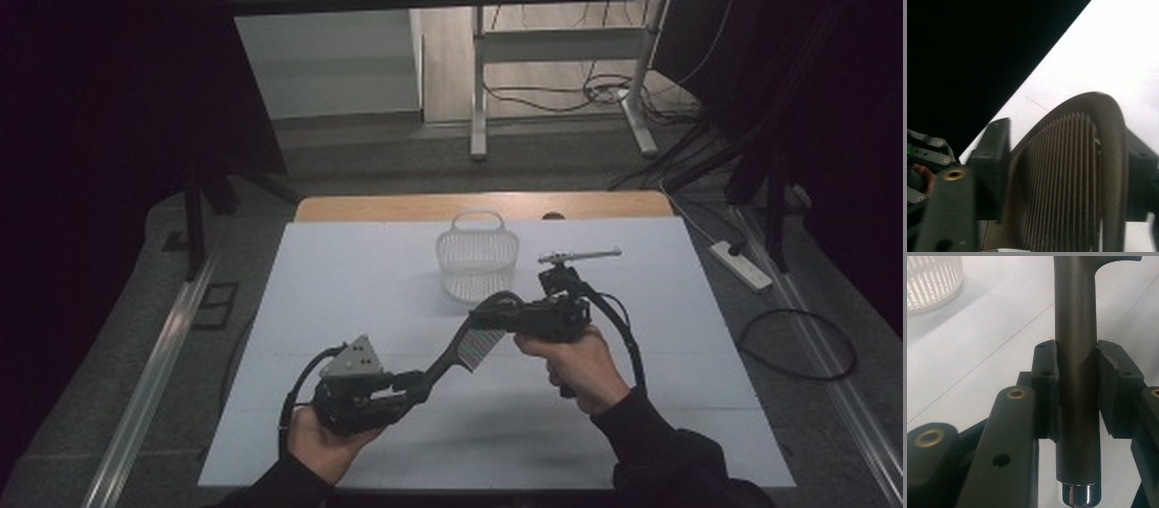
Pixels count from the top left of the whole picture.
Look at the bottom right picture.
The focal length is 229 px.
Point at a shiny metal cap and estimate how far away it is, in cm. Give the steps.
Pixel: (1078, 493)
Edge pixels: (1061, 494), (1100, 494)
Span in the image = 1100 - 1061 = 39 px
Real span ≈ 1.8 cm
Depth = focal length * real span / span in the image = 229 * 1.8 / 39 = 10.6 cm
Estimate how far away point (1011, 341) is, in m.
0.273
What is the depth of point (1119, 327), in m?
0.321
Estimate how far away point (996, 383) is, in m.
0.239
